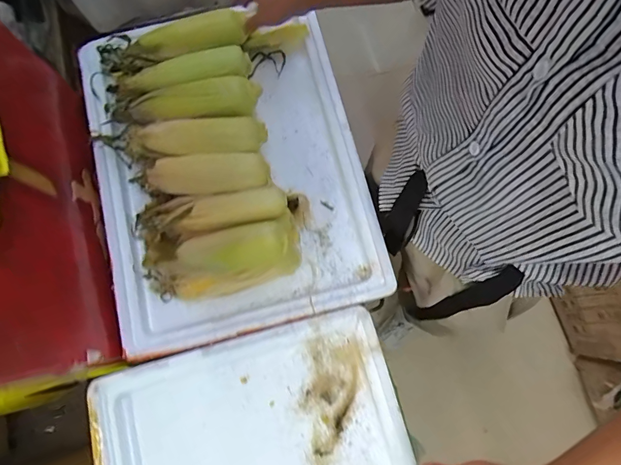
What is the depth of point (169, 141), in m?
0.620
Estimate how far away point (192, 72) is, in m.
0.645
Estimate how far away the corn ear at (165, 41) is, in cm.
69.9
